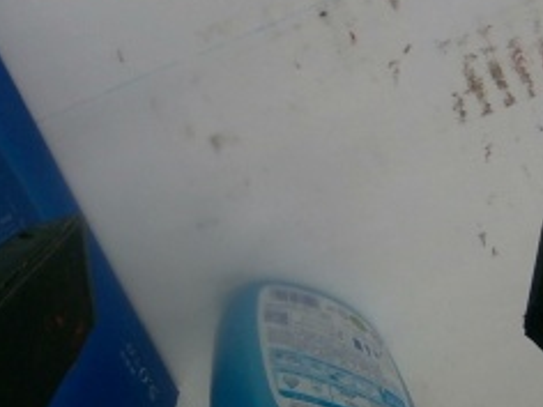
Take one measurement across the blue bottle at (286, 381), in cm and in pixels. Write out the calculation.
Actual size ≈ 7.9 cm
Edges: (212, 381), (401, 381)
Size in pixels = 401 - 212 = 189 px
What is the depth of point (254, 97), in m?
0.236
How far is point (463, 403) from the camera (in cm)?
28.7
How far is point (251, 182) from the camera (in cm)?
24.7
